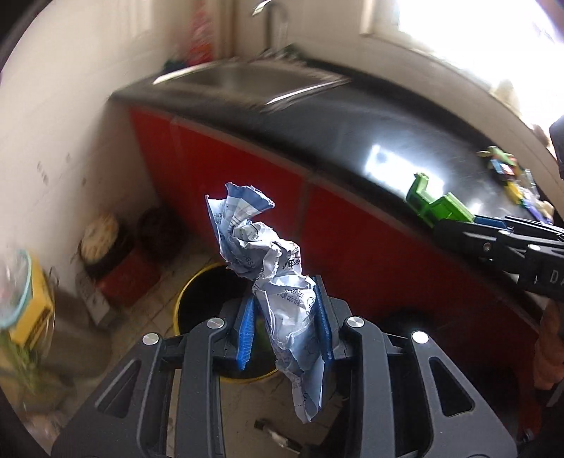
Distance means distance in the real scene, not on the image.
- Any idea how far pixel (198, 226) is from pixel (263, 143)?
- ~25 inches
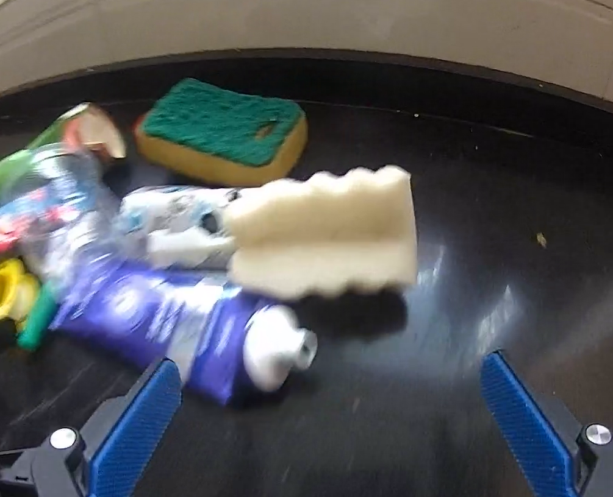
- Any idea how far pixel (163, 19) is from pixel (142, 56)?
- ~2 inches
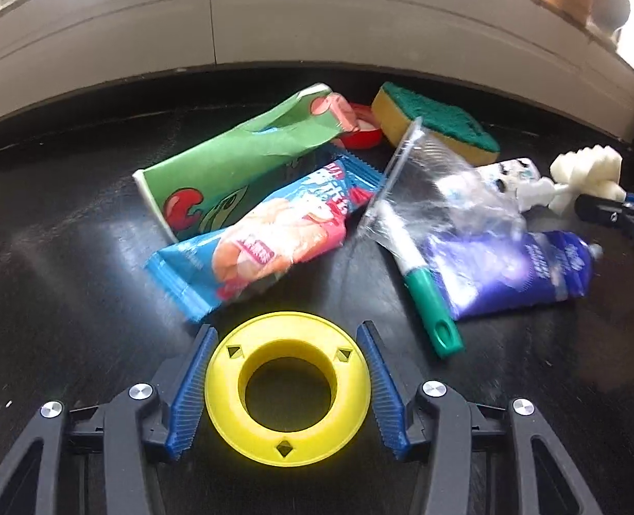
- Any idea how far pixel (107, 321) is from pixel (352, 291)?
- ~5 inches
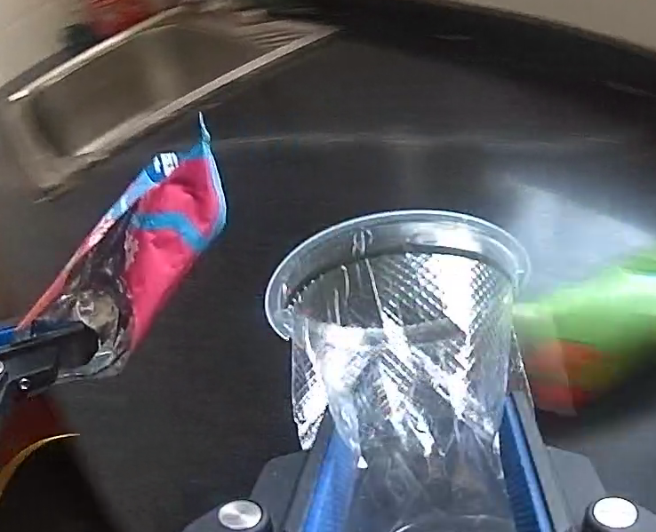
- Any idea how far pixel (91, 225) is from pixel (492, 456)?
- ~16 inches
